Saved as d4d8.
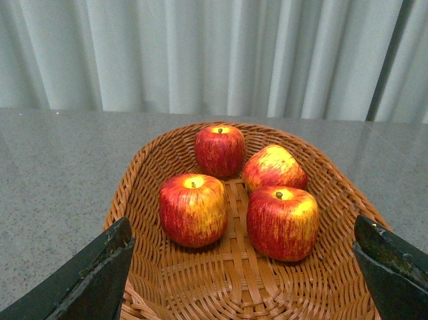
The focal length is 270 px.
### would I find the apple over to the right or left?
right

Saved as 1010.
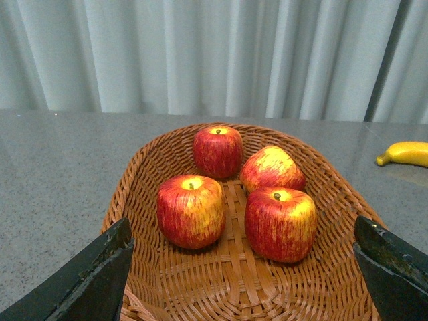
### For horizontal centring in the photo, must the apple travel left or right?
left

